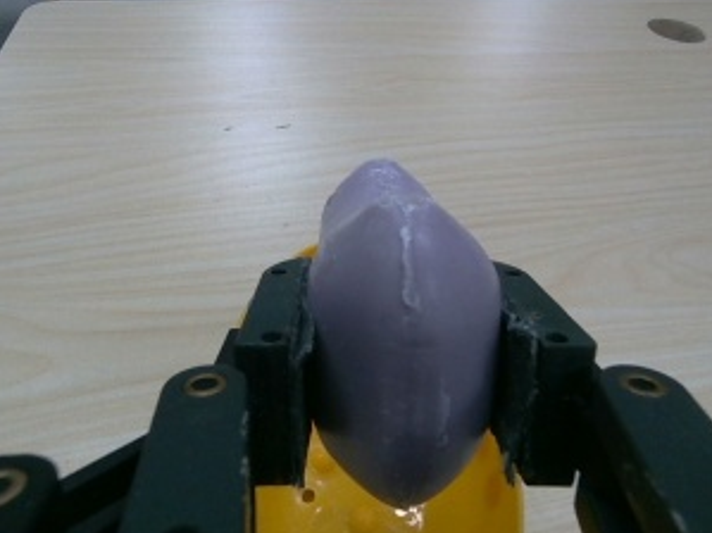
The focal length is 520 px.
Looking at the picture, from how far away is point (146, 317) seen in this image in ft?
0.713

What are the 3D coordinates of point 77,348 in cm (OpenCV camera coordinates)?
(-11.2, 3.3, 20.5)

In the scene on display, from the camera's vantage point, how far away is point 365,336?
75 mm

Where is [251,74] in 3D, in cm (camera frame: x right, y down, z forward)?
(-7.3, -13.4, 35.9)

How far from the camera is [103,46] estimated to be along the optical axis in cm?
37.4

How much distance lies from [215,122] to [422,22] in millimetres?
224

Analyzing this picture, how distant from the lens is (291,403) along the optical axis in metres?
0.075

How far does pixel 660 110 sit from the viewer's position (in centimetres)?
36.7

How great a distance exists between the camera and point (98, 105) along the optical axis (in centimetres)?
32.1

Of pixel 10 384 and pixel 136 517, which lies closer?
pixel 136 517

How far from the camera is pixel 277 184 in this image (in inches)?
11.11

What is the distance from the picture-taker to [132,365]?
0.663 feet

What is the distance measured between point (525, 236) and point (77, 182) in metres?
0.237

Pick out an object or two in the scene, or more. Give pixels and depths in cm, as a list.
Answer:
- purple toy (406, 324): 7.1 cm

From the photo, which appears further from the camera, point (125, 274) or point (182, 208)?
point (182, 208)

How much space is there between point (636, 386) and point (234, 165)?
25.6 centimetres

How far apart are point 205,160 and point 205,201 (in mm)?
35

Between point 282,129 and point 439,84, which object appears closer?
point 282,129
